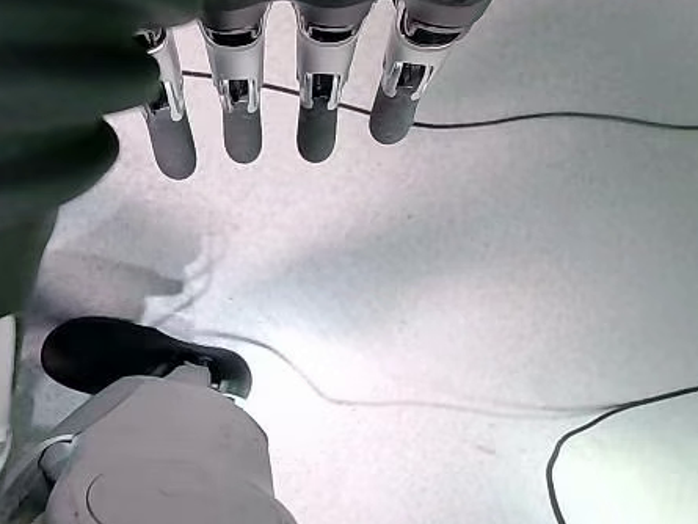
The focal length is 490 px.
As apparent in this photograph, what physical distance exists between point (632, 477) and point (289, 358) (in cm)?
44.5

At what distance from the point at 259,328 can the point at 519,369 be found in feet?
1.02

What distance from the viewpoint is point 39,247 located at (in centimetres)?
6.5

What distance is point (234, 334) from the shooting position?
1.751ft

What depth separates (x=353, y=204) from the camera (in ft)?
1.88

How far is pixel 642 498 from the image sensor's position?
657mm

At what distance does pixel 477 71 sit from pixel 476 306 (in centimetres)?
27.8

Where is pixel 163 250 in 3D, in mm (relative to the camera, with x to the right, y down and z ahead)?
(-200, -13, 511)

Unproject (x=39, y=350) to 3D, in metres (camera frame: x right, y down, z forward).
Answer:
(-0.318, 0.091, 0.467)

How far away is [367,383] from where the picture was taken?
571 mm

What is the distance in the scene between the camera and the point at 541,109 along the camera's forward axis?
2.107 feet

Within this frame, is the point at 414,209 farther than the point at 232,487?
Yes

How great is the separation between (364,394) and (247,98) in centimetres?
46.1

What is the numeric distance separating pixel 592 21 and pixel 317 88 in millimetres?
639

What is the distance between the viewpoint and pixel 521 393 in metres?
0.62

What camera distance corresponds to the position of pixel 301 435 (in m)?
0.55

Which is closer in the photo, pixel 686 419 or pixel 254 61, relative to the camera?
pixel 254 61

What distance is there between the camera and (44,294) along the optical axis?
1.579 ft

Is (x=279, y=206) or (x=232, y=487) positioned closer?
(x=232, y=487)

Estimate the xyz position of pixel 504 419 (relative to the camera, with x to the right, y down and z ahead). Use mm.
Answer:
(178, 185, 613)

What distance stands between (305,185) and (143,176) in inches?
7.01
